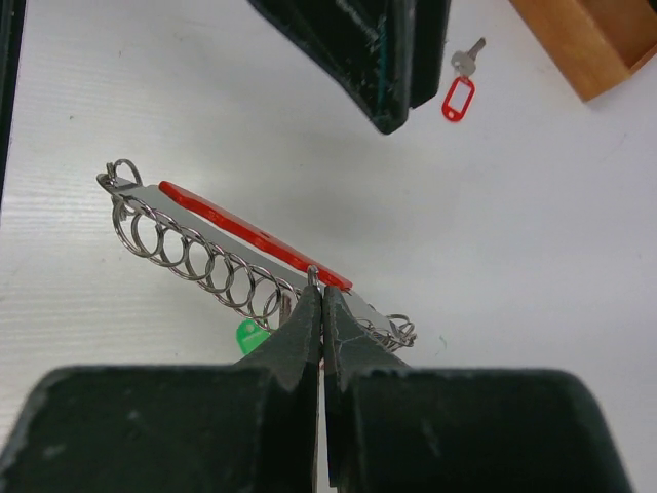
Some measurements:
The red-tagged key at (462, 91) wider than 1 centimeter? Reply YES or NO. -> YES
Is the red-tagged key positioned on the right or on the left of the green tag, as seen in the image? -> Right
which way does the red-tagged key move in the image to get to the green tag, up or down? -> Down
